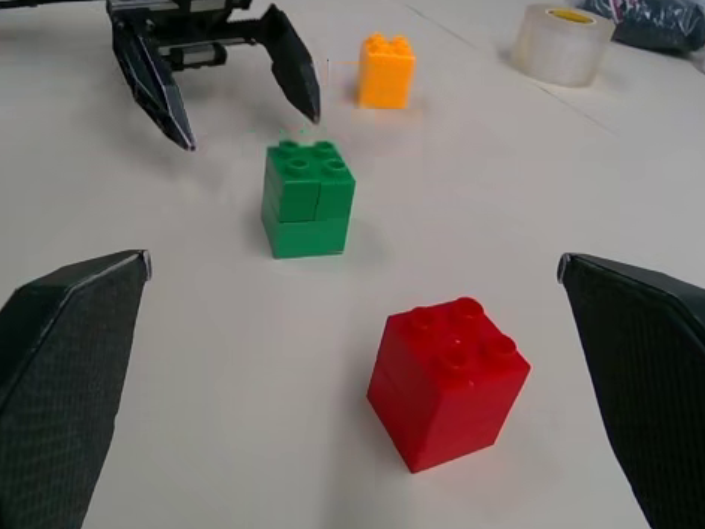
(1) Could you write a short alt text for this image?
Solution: Black robot grippers around colourful toy blocks on a pale table.
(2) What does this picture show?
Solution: It shows a gripper's view of colourful toy blocks on a light table, with a second black gripper reaching in from the top left.
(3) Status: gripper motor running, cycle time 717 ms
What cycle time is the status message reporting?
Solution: 717 ms
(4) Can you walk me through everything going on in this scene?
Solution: Red, green and orange toy building blocks stand apart on a pale tabletop, with the red one nearest, between two black gripper fingers. Another black gripper reaches in at the upper left, near the green blocks. A roll of clear tape and a dark plastic-looking bundle sit at the upper right.
(5) Depth to the red cube at [447, 383], please. Reply in plain English.
Solution: The range from the camera to the red cube at [447, 383] is 160 mm.
